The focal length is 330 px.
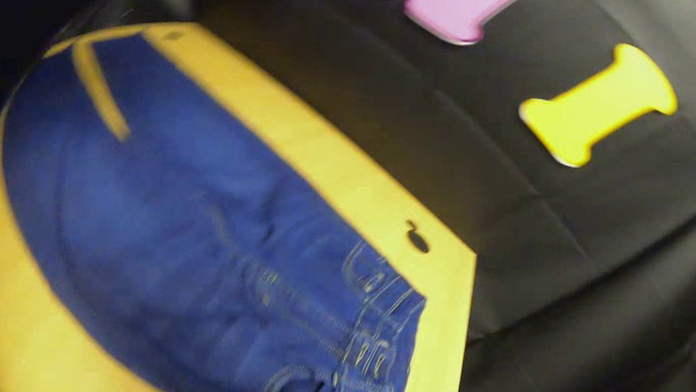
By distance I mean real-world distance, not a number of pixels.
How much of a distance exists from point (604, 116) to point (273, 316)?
0.58 m

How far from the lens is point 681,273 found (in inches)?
15.10

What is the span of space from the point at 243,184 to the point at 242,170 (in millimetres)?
30

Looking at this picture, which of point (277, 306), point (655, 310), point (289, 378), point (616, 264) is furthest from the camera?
point (616, 264)

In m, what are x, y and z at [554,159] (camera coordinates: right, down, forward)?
(0.352, -0.093, 0.488)

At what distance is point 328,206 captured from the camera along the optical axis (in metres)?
0.46

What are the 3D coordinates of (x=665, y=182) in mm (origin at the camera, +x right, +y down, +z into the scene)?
(586, -78, 402)

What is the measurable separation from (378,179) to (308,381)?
45.3 cm

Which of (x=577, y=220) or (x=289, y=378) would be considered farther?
(x=577, y=220)

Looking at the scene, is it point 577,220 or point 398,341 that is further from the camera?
point 577,220

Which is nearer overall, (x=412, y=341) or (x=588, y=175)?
(x=412, y=341)

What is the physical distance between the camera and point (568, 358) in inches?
20.23

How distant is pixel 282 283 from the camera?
30.6 centimetres

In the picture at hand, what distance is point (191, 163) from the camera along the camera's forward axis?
35.7cm

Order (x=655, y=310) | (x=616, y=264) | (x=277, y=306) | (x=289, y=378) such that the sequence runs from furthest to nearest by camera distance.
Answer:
(x=616, y=264) → (x=655, y=310) → (x=277, y=306) → (x=289, y=378)

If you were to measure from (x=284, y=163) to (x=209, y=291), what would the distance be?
262mm

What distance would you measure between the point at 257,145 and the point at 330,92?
21.5 centimetres

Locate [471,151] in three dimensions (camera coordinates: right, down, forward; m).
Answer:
(0.213, -0.098, 0.547)

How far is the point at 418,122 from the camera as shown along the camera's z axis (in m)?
0.56

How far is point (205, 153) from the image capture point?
1.266ft

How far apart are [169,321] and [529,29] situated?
2.008ft

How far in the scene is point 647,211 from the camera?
44.3 cm

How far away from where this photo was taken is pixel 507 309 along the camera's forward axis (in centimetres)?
69.8
